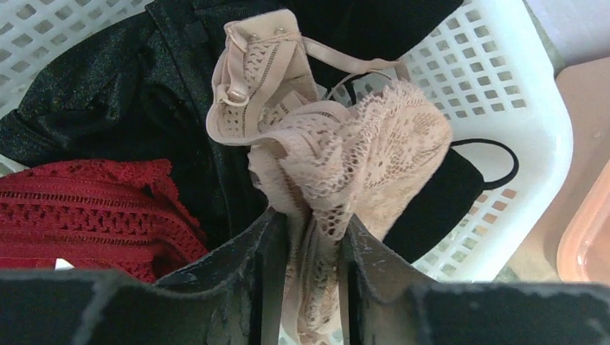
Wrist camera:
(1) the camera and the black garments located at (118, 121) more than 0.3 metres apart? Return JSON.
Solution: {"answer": false}
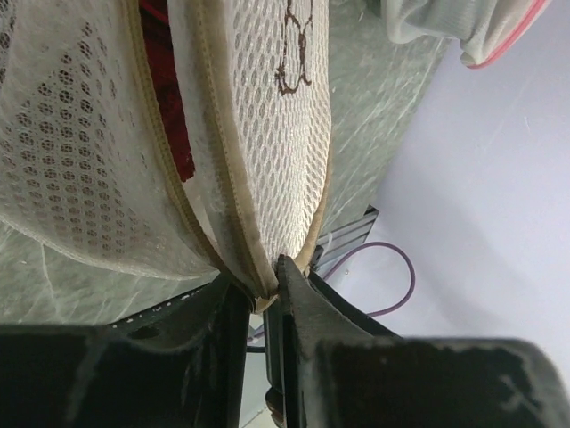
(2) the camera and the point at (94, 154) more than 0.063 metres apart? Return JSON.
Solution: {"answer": true}
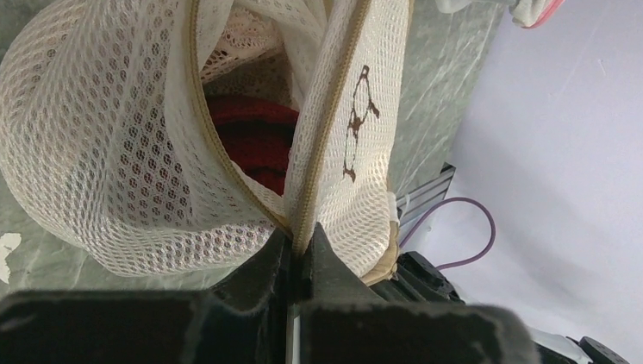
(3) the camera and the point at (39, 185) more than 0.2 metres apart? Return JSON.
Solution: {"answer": false}
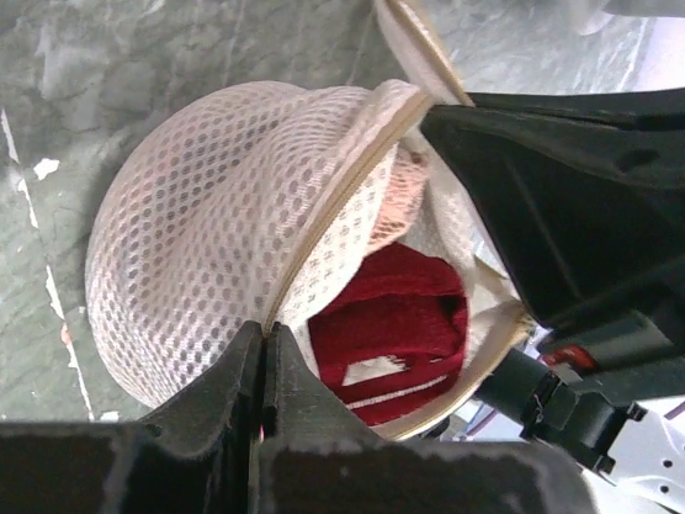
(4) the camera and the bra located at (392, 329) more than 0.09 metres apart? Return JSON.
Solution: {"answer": true}
